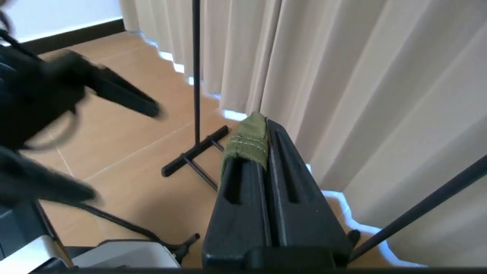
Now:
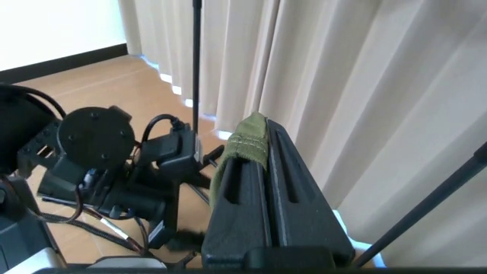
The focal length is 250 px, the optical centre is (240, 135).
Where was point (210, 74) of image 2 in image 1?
[213, 51]
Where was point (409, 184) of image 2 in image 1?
[420, 170]
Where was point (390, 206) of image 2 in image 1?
[399, 191]
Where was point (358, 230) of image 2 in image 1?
[364, 214]
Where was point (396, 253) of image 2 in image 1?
[402, 239]
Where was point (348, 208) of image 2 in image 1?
[354, 192]
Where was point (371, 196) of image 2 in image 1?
[379, 181]
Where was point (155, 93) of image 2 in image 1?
[157, 72]
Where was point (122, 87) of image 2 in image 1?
[123, 66]
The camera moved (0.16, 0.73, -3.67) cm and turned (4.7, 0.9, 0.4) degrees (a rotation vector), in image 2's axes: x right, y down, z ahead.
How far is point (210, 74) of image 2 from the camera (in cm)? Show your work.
In image 1: (213, 51)
Lens distortion: small
With the camera's turn undone = (213, 51) rotated by (-4.7, -0.9, -0.4) degrees = (209, 73)
Shift in x = 209 - 210 = -1 px, too small to triangulate
Depth ≈ 118.4 cm
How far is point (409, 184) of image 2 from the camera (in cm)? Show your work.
In image 1: (420, 170)
Lens distortion: small
With the camera's turn undone = (420, 170) rotated by (-4.7, -0.9, -0.4) degrees = (417, 189)
Shift in x = 417 - 409 = 8 px, too small to triangulate
Depth ≈ 77.5 cm
